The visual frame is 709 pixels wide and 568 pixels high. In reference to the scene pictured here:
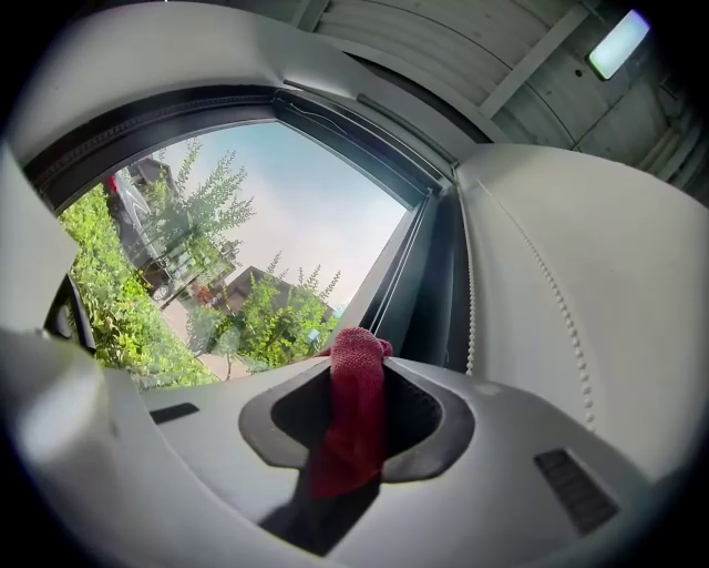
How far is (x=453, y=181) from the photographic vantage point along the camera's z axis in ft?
1.411

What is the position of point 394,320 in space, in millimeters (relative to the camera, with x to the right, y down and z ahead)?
(35, 39, 152)

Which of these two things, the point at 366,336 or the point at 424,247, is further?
the point at 424,247

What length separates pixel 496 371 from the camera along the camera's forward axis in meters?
0.089

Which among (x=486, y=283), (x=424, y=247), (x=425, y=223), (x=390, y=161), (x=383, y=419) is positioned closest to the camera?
(x=383, y=419)

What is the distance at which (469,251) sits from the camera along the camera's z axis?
21.0 cm

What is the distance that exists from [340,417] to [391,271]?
0.179 m

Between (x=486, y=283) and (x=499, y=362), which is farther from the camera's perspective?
(x=486, y=283)

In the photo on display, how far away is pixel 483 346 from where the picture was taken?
113 mm

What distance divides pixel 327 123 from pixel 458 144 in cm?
81.2

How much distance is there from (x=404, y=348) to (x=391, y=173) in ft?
1.533

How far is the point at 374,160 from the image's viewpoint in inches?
16.56

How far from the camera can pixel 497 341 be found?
10.4 centimetres

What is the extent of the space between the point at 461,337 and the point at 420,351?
1.47 inches

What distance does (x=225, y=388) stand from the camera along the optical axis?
51 millimetres

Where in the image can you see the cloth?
(358, 408)

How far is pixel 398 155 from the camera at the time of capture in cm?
40.2

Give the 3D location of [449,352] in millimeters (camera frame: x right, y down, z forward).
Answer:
(72, 58, 116)
